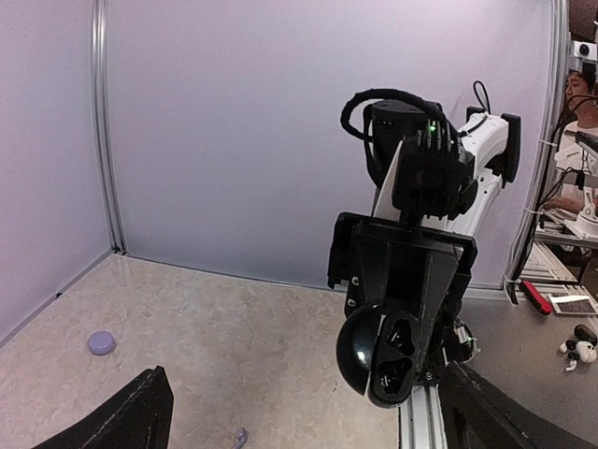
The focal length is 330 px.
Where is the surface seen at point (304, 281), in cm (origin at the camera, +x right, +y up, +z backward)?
(0.9, -13.3, -77.8)

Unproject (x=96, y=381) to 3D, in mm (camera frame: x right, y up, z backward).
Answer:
(-320, -245, -411)

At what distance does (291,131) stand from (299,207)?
16.2 cm

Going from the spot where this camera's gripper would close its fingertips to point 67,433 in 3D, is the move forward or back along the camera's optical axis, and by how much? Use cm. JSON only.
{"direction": "back", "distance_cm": 4.2}

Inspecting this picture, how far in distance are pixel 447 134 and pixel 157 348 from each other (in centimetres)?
53.6

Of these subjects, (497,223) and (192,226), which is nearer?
(497,223)

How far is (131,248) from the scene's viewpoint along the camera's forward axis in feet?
2.779

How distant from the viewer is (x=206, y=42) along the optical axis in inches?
23.54

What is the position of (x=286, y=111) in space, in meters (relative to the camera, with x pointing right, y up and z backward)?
(-0.027, 0.225, -0.631)

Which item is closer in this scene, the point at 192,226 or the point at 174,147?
the point at 174,147

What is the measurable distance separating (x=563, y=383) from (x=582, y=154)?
18.88 inches

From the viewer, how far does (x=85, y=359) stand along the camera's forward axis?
445 mm

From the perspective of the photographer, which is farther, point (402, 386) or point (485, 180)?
point (485, 180)

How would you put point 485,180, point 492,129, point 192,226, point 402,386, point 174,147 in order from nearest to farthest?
point 402,386 < point 492,129 < point 485,180 < point 174,147 < point 192,226

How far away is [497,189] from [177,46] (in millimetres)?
687

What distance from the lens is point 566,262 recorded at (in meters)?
0.950

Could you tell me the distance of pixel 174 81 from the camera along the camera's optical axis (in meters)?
0.643

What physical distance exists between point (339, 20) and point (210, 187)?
0.451 meters

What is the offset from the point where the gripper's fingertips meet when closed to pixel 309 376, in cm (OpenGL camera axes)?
(1.3, -18.2, -37.9)

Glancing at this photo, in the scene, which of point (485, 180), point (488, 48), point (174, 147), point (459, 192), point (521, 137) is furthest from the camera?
point (174, 147)

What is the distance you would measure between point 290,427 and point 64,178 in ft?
2.260

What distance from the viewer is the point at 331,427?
0.387m

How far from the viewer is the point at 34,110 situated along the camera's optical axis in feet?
1.622

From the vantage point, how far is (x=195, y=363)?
480 millimetres

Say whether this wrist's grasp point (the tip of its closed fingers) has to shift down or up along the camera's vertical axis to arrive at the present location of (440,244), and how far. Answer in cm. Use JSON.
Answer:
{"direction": "up", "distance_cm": 3.8}

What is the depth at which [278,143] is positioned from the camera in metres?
0.659

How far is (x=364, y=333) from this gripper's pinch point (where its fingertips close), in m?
0.055
